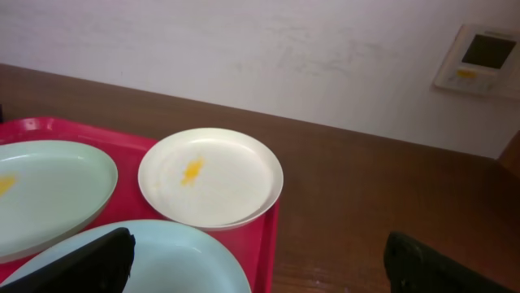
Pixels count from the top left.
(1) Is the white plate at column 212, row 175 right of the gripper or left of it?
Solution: left
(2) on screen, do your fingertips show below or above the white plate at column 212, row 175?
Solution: below
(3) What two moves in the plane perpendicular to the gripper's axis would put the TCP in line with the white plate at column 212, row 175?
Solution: left 6.5 cm / down 11.9 cm
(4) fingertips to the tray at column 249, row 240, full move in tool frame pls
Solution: left 1.0 cm / down 14.8 cm / forward 15.2 cm
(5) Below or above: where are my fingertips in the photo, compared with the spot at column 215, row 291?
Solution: above
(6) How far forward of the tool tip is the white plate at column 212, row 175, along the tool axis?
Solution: 24.5 cm
